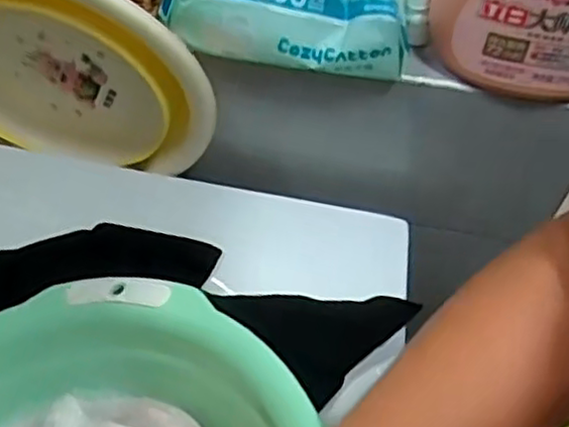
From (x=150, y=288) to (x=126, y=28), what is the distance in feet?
0.627

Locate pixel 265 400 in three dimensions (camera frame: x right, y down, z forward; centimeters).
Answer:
(-1.2, 11.6, 44.2)

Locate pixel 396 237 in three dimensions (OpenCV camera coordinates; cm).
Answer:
(10.6, 2.2, 67.1)

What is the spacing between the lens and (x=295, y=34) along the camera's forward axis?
54.5 centimetres

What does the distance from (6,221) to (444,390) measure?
45.1 cm

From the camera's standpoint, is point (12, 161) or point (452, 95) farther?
point (12, 161)

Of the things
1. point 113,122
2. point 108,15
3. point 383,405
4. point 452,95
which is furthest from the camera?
point 113,122

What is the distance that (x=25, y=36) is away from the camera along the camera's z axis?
23.01 inches

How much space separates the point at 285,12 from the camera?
535mm

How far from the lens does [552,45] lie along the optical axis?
53.2cm

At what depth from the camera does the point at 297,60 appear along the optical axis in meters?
0.556

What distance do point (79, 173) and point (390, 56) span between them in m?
0.303

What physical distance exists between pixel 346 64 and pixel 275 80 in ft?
0.229

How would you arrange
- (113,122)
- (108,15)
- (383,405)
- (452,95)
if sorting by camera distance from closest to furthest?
(383,405) → (108,15) → (452,95) → (113,122)

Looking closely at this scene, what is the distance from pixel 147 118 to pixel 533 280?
1.330 ft

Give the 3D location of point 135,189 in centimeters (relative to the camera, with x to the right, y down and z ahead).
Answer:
(-14.2, -2.3, 65.7)

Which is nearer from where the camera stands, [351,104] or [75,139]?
[351,104]

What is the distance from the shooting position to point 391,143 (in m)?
0.639

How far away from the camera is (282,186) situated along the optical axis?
0.705 m

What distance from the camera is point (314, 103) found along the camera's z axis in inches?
23.98

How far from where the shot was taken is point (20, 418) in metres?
0.525

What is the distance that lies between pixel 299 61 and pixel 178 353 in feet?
0.809

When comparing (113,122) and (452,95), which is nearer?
(452,95)
